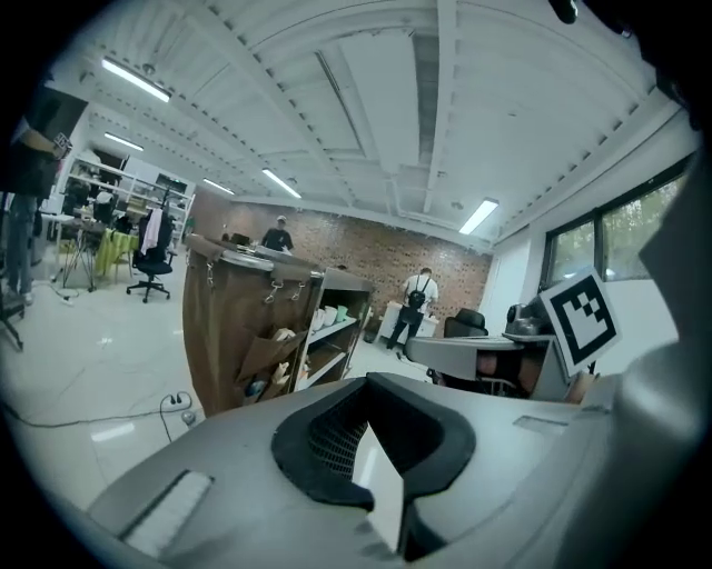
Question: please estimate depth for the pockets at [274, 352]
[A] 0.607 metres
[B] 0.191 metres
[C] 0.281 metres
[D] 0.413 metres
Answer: D

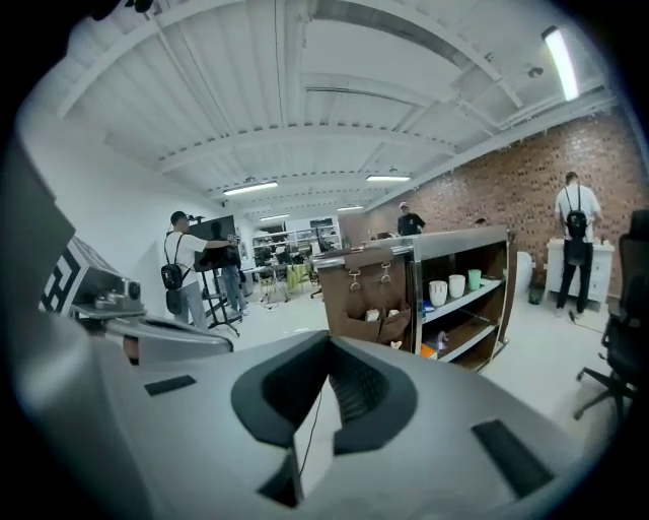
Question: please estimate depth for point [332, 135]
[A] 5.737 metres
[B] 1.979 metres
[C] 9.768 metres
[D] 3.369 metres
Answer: B

